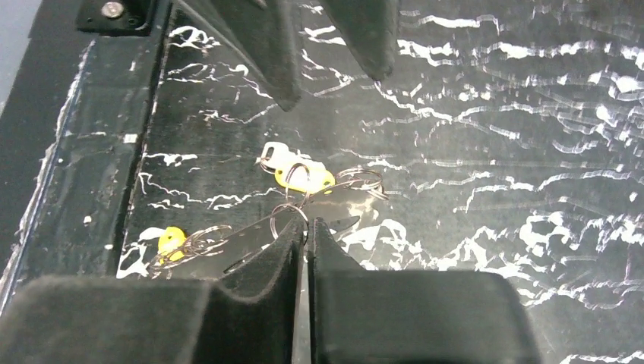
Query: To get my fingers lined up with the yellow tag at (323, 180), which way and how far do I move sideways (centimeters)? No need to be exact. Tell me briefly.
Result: Roughly 1 centimeter to the right.
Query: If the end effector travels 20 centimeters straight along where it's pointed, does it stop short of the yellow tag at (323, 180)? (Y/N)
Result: N
